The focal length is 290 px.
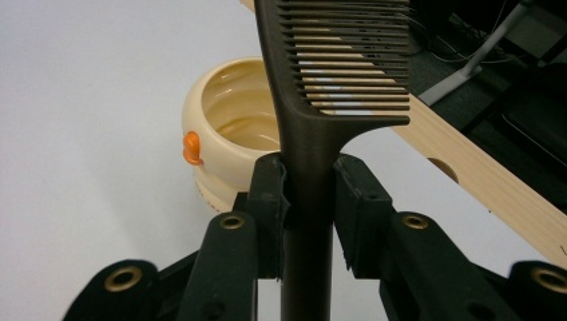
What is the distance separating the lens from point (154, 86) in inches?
12.10

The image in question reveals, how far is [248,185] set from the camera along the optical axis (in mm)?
174

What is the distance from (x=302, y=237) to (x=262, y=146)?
0.633 feet

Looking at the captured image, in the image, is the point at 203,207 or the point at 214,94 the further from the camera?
the point at 203,207

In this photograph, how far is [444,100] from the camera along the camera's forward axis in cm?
133.9

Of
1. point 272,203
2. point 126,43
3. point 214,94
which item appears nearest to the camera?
point 272,203

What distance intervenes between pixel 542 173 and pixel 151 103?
1536 mm

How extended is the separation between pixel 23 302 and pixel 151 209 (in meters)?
0.096

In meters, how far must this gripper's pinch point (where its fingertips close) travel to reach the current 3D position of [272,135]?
0.163

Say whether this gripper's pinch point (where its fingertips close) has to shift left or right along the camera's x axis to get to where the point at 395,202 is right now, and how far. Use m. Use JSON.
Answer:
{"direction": "right", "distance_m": 0.097}

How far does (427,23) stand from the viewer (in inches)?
59.40

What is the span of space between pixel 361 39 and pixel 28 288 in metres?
0.258

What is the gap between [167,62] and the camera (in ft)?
1.080

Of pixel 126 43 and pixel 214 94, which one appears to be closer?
pixel 214 94

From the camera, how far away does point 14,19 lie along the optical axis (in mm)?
328

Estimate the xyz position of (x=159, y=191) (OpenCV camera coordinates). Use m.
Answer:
(-0.105, 0.027, 0.247)

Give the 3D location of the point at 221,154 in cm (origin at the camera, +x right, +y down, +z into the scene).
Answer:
(-3.5, -0.3, 16.4)

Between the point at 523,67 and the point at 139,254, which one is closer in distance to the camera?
the point at 139,254

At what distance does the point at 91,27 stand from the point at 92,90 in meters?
0.104

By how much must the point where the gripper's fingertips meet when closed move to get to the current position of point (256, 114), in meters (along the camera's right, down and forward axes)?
(-0.033, -0.047, 0.144)

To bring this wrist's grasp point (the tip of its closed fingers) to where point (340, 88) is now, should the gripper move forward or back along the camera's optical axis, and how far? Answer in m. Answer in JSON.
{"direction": "back", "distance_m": 0.034}

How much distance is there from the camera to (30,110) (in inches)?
10.64

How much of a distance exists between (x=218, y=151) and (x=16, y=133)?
0.724 ft

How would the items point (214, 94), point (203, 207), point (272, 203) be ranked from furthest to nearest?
point (203, 207), point (214, 94), point (272, 203)

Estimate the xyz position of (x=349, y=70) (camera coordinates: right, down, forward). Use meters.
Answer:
(0.018, -0.024, 0.079)

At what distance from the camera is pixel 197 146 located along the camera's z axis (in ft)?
0.553

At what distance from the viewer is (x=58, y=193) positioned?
0.767ft
